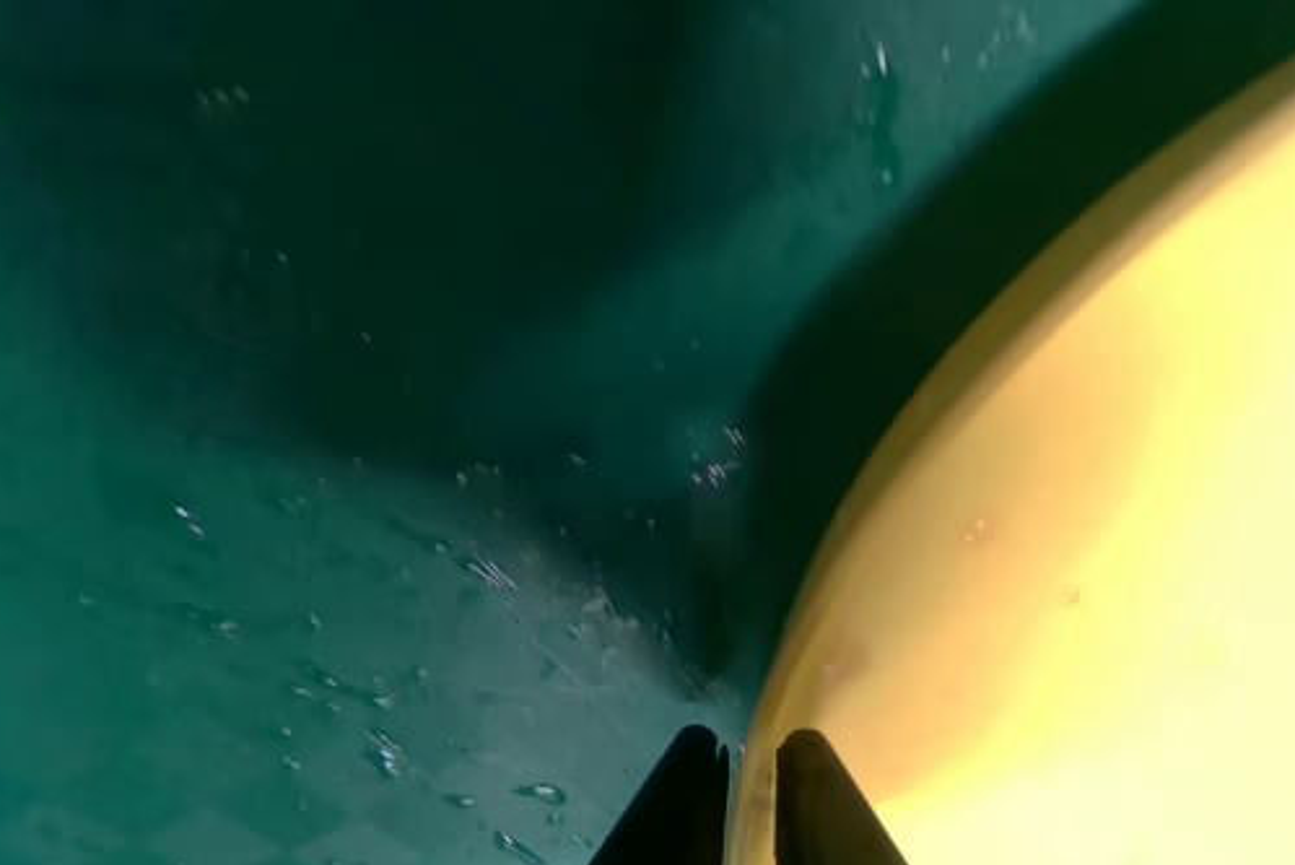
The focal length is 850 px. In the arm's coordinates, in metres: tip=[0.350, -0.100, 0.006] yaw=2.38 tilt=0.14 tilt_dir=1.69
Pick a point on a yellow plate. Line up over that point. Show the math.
Yellow plate: at (1176, 663)
Going straight down, the gripper lands at: (736, 698)
Gap right in the image ~ 0.059 m
Gap up in the image ~ -0.001 m
Image right, in the arm's axes = (cos(yaw), sin(yaw)) = (cos(2.38), sin(2.38)) = (-0.724, 0.690)
Image up, in the arm's axes = (-sin(yaw), cos(yaw)) = (-0.690, -0.724)
Move = gap right * image right + gap up * image up = 0.059 * (-0.724, 0.690) + (-0.001) * (-0.690, -0.724) = (-0.042, 0.041) m
New position = tip + move = (0.350, -0.100) + (-0.042, 0.041) = (0.308, -0.059) m
Length of the move = sqrt((-0.042)**2 + 0.041**2) = 0.059 m
Lined up before moving (within 0.02 m)? 0.059 >= 0.02, so no
